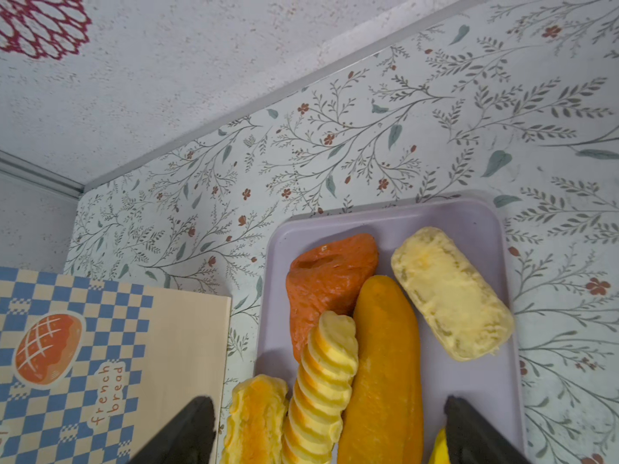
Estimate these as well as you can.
Horizontal centring requires the pale loaf @ (451, 294) to move toward the left.
In image terms, to be aligned with the gripper, the long roll @ (385, 365) must travel to the left.
the on-screen vertical direction for getting the long roll @ (385, 365) to the pale loaf @ (451, 294) is up
